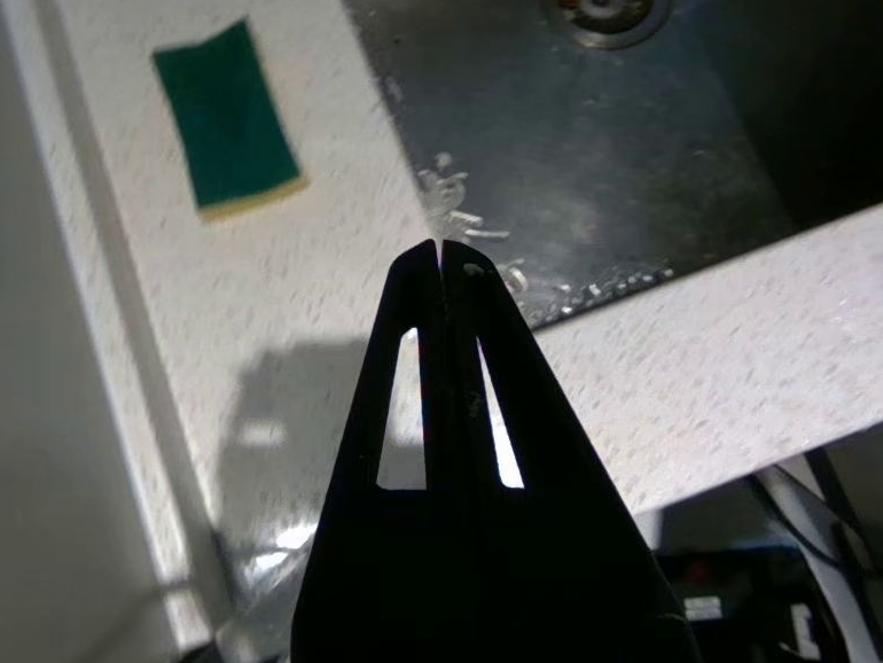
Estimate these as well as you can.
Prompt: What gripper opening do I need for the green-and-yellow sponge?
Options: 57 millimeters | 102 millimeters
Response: 57 millimeters

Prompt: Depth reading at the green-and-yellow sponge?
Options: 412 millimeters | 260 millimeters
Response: 412 millimeters

